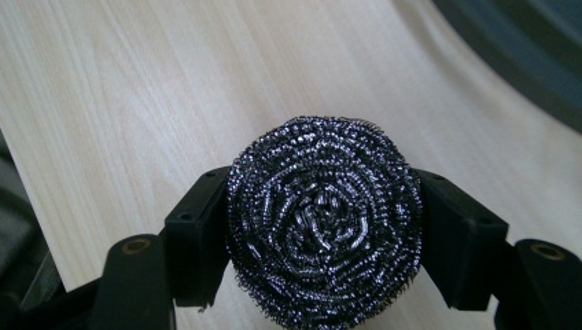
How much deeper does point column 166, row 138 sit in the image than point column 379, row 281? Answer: The depth offset of point column 166, row 138 relative to point column 379, row 281 is 0.080 m.
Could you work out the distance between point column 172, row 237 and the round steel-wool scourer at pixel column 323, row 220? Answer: In the real scene, point column 172, row 237 and the round steel-wool scourer at pixel column 323, row 220 are separated by 0.036 m, point to point.
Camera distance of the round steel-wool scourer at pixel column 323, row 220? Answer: The round steel-wool scourer at pixel column 323, row 220 is at a depth of 0.075 m.
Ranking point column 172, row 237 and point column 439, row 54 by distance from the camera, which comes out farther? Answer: Of point column 172, row 237 and point column 439, row 54, the one with the larger depth is point column 439, row 54.
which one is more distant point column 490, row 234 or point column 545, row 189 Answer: Measured from the camera, the farther of point column 490, row 234 and point column 545, row 189 is point column 545, row 189.
